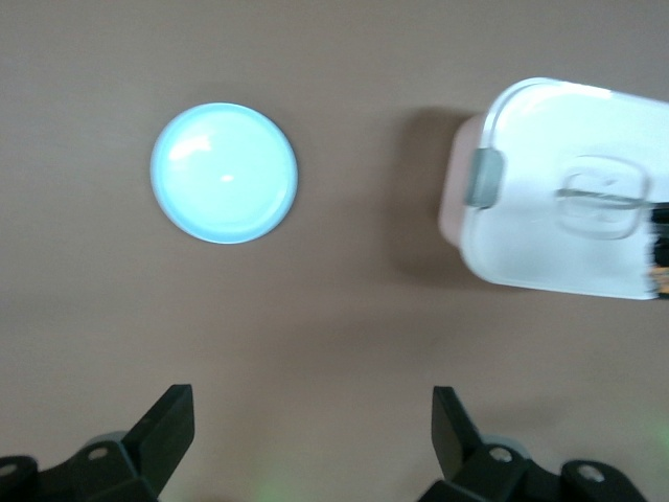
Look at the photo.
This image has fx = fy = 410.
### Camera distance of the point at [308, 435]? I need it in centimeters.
66.4 cm

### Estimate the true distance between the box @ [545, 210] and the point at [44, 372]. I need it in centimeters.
71.1 cm

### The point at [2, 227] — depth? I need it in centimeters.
53.2 cm

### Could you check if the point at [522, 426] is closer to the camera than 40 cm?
no

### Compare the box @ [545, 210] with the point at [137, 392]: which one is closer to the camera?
the box @ [545, 210]

